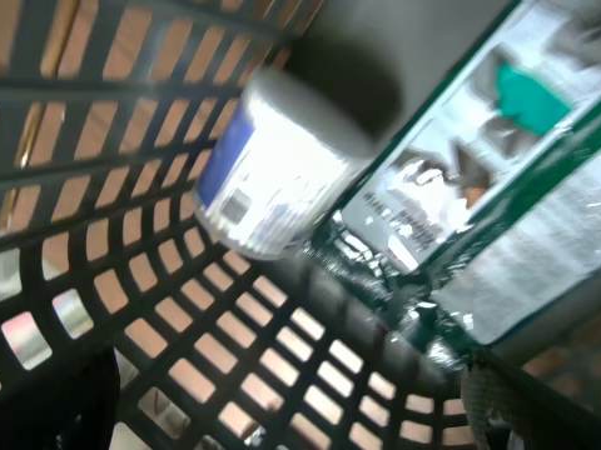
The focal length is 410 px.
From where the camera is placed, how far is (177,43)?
6.28 inches

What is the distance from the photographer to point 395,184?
251mm

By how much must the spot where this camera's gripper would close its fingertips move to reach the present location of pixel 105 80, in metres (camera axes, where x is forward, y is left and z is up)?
(0.049, 0.068, 0.086)

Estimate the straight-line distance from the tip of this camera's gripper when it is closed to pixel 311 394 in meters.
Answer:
0.169

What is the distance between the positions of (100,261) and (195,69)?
0.112 meters

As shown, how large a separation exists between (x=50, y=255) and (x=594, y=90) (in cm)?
27.3

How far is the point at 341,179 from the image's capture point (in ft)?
0.695

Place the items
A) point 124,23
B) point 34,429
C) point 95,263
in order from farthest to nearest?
point 95,263, point 124,23, point 34,429

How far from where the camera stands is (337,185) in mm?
214

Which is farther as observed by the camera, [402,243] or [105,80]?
[402,243]

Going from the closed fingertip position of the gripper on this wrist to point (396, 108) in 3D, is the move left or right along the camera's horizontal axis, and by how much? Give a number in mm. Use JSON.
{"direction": "right", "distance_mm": 59}

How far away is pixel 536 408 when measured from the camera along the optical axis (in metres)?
0.068

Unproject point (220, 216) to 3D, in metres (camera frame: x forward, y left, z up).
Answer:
(0.225, 0.044, 0.005)

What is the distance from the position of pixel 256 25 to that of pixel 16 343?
7.04 inches

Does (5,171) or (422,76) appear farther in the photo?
(422,76)

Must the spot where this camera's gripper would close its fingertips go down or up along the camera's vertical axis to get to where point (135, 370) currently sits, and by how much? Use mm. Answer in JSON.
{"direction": "down", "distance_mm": 40}

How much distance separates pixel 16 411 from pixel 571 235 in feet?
0.839

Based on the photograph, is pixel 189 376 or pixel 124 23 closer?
pixel 124 23

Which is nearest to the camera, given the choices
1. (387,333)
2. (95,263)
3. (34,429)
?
(34,429)

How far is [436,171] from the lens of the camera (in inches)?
9.40

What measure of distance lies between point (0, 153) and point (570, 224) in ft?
0.868

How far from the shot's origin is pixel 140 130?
0.181 metres

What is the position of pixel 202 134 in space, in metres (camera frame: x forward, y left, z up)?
(0.227, 0.055, 0.051)

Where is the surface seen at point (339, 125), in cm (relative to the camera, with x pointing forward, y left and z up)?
(22.2, -2.1, 5.4)

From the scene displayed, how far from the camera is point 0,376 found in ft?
0.528

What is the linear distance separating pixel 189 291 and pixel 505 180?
0.648ft

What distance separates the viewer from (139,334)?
0.713 ft
